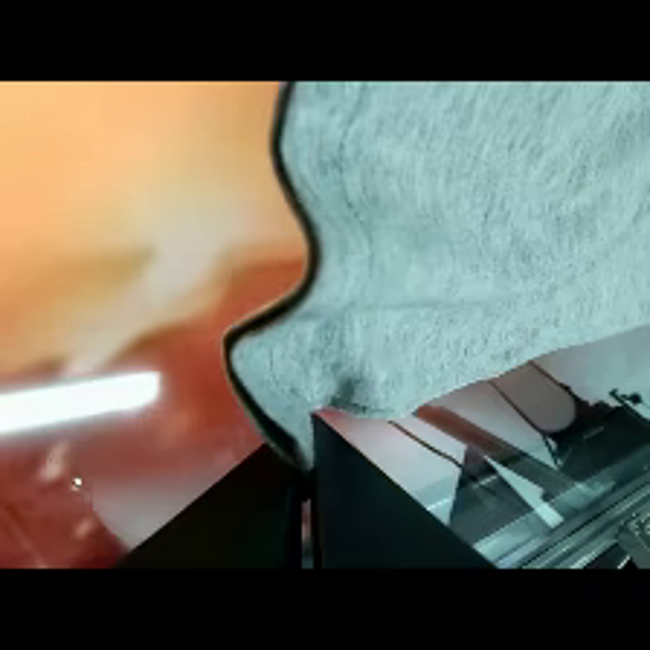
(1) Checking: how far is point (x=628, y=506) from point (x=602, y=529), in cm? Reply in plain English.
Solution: Just about 3.0 cm.
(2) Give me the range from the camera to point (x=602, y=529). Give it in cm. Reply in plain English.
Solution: Approximately 54.4 cm.
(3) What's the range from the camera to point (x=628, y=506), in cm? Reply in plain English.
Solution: About 55.1 cm.
